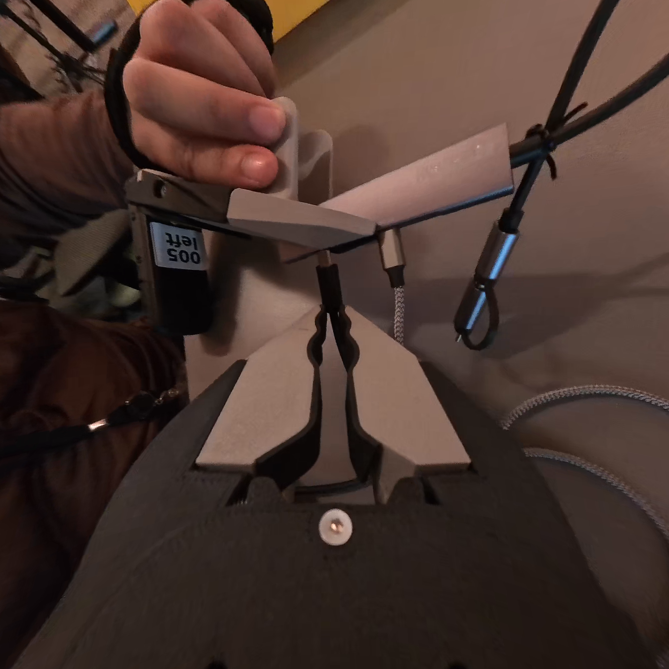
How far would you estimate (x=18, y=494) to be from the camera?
0.23 meters

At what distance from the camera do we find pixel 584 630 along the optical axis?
0.130ft

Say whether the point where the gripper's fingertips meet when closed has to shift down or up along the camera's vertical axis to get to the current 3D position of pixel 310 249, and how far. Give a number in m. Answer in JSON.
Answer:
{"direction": "up", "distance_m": 0.026}

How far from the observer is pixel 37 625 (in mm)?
229

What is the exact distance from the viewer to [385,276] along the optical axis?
185 mm

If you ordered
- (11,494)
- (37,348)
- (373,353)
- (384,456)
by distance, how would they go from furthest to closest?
(37,348)
(11,494)
(373,353)
(384,456)

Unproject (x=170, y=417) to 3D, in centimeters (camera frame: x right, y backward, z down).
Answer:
(-18.6, -31.9, 9.4)

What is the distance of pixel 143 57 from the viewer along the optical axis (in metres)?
0.12

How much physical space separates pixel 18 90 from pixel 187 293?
184.0 centimetres

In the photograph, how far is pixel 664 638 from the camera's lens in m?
0.12

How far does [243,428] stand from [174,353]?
34.4 cm

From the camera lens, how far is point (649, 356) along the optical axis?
13.1cm

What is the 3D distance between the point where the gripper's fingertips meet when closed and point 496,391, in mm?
99

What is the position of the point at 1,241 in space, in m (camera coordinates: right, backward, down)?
(-0.317, -0.267, -0.089)

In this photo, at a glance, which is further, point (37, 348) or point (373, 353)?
point (37, 348)

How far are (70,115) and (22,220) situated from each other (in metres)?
0.12

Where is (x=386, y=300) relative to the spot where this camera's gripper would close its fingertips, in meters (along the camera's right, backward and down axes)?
(0.034, -0.030, -0.008)

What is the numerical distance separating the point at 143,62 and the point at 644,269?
0.24m

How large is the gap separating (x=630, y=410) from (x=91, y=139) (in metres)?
0.38

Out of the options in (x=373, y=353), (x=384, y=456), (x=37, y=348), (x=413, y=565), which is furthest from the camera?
(x=37, y=348)

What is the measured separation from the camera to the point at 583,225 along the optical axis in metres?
0.15

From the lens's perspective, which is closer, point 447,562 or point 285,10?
point 447,562

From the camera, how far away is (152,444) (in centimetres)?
6.8

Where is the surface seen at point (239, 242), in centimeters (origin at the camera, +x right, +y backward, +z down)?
(-8.0, -23.7, -7.8)

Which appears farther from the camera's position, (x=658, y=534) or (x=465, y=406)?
(x=658, y=534)

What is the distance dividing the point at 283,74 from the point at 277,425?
12.23 inches

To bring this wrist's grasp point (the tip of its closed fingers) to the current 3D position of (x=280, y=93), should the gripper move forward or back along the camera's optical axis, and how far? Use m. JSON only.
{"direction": "forward", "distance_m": 0.094}
